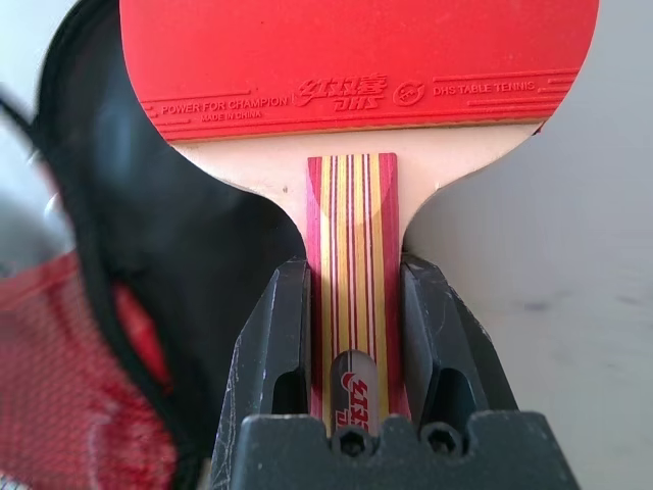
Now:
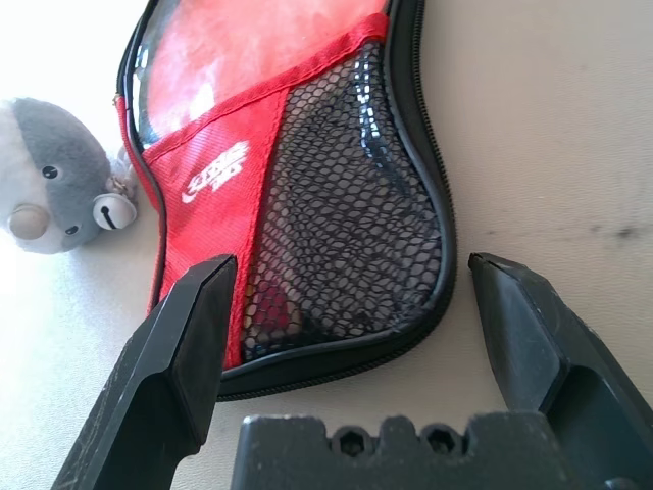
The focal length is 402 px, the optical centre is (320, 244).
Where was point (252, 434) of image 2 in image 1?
on the gripper
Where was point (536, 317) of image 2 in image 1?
on the gripper
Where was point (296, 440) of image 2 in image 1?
on the gripper
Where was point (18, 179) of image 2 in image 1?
out of view
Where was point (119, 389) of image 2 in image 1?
on the gripper
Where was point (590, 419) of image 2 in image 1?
on the gripper
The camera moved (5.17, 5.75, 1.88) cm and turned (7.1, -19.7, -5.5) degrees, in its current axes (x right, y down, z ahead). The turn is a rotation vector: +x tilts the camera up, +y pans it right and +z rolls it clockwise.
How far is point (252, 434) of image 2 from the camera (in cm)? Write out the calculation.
In image 1: it moves with the camera, so can't triangulate
Depth by eye ≈ 6.1 cm
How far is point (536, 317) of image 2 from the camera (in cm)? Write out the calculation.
In image 1: it moves with the camera, so can't triangulate
Depth by eye ≈ 8.5 cm
